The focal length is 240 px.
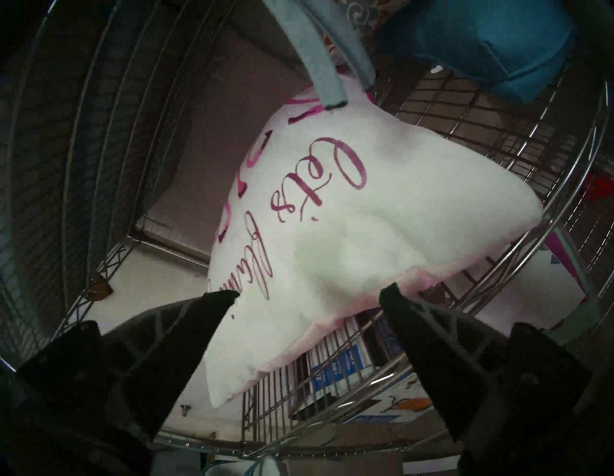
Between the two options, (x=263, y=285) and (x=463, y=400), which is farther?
(x=263, y=285)

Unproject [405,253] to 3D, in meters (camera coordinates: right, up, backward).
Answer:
(0.066, -0.014, -0.148)

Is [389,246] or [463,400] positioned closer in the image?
[463,400]

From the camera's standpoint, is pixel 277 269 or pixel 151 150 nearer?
pixel 277 269

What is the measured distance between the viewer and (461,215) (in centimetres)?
12.4

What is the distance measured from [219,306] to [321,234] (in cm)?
9.4

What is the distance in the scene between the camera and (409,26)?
24.6cm

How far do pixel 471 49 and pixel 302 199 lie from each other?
0.177 metres

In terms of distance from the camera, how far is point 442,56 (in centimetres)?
20.5

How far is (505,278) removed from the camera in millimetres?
153

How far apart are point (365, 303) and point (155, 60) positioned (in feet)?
1.362

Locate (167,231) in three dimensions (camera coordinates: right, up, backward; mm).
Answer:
(-446, 1, -731)

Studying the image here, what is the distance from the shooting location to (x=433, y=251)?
0.138 metres

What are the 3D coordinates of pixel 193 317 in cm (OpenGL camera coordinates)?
(-4.3, -3.4, -8.7)

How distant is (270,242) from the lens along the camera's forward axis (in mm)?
209

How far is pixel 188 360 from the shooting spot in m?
0.080

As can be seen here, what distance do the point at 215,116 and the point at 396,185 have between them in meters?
0.593

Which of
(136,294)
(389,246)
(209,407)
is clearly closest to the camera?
(389,246)

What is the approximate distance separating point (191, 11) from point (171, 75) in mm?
118

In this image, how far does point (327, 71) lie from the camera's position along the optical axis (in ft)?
0.250

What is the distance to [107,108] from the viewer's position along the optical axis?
236 mm

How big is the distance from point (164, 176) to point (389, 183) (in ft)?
2.214

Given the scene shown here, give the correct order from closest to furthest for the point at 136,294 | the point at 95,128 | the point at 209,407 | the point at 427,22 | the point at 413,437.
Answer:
the point at 427,22 < the point at 95,128 < the point at 413,437 < the point at 136,294 < the point at 209,407
